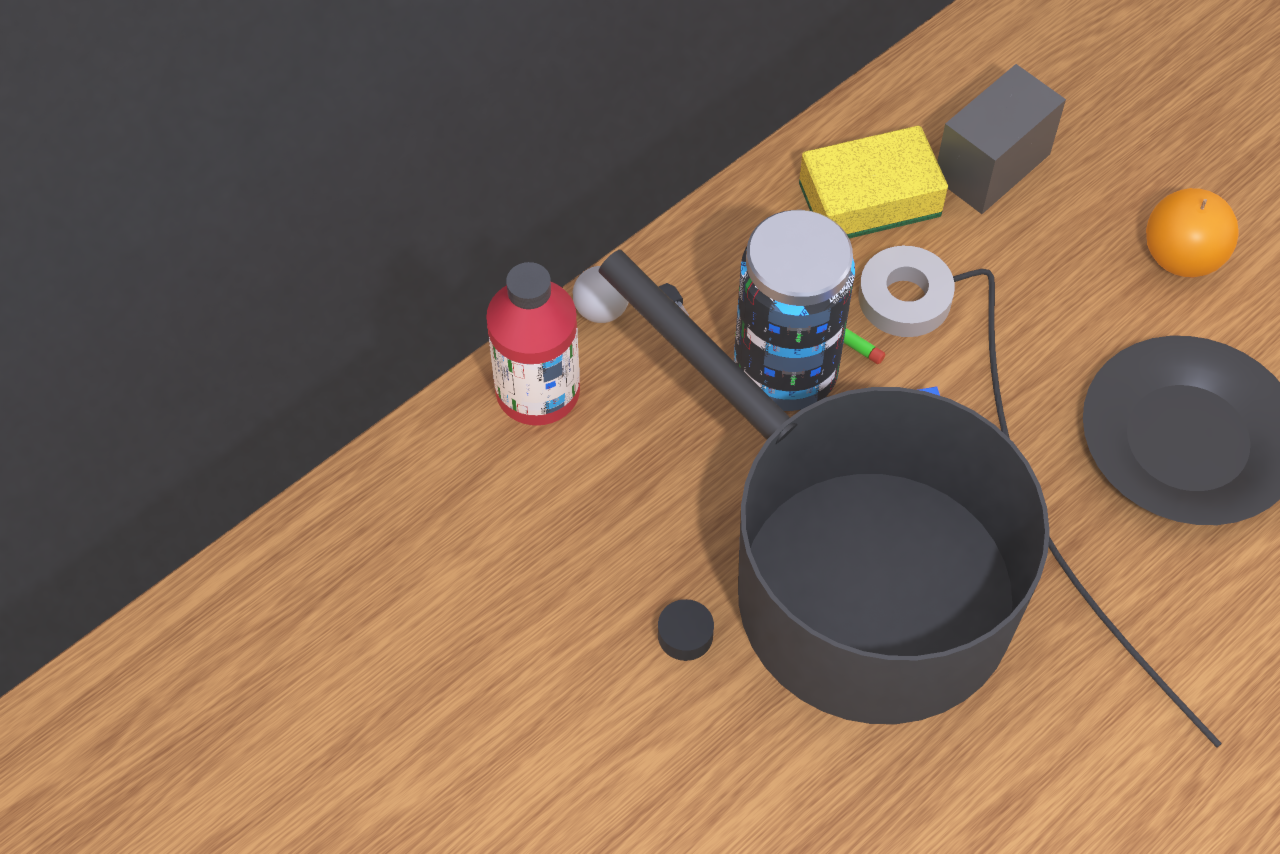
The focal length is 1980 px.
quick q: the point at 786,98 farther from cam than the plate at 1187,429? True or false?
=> True
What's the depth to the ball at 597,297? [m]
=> 1.47
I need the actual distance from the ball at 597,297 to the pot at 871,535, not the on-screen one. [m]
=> 0.27
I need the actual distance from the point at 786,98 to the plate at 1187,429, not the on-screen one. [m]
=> 0.89
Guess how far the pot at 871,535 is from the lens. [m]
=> 1.41
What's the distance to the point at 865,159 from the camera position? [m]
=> 1.53
